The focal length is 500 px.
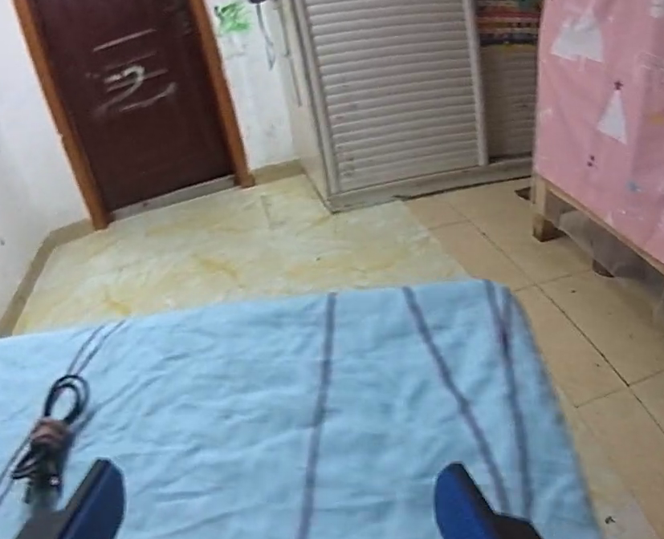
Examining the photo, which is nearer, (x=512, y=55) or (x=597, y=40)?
(x=597, y=40)

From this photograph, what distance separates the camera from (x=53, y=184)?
2.341 meters

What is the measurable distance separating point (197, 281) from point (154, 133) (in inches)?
41.89

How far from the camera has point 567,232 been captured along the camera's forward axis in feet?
5.467

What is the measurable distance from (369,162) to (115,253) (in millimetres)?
1250

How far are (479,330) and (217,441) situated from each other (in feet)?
0.489

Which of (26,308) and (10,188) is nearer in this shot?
(26,308)

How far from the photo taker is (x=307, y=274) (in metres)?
1.774

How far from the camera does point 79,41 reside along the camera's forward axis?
2105 millimetres

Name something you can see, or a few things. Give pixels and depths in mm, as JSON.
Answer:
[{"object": "brown door", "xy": [118, 36], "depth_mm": 2170}, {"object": "cloth", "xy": [270, 365], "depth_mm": 256}]

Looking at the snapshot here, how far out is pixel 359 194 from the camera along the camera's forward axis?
2.150 metres

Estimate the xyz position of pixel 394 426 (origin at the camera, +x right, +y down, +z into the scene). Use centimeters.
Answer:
(2.9, 6.9, 21.1)

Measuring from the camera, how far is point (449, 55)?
1.932 m

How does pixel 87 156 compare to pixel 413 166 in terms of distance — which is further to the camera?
pixel 87 156

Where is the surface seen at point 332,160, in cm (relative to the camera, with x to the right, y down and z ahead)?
(0.9, -46.3, 205.5)

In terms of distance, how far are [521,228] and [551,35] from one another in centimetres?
77.5

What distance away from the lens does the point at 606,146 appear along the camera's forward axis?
4.198 feet

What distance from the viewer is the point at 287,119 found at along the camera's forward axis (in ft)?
8.287
